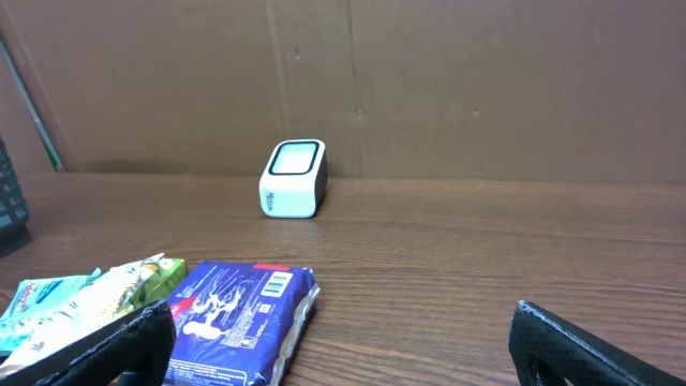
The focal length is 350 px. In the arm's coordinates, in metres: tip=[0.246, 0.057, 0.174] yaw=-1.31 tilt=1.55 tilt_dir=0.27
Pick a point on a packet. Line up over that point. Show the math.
Packet: at (241, 305)
Going straight down, the gripper lands: below the picture
Error right in the picture: about -0.098 m
Error up in the picture: about 0.150 m
Picture right, in the arm's axes = (cos(yaw), sin(yaw)) = (cos(-1.31), sin(-1.31)) = (0.258, -0.966)
Picture up, in the arm's axes = (-sin(yaw), cos(yaw)) = (0.966, 0.258)
Move = error right * picture right + error up * picture up = -0.098 * (0.258, -0.966) + 0.150 * (0.966, 0.258) = (0.120, 0.133) m
Goal = tip + move = (0.246, 0.057) + (0.120, 0.133) = (0.366, 0.190) m
Length of the move = sqrt(0.120^2 + 0.133^2) = 0.179 m
Lined up before the move (within 0.02 m)? 0.179 >= 0.02, so no
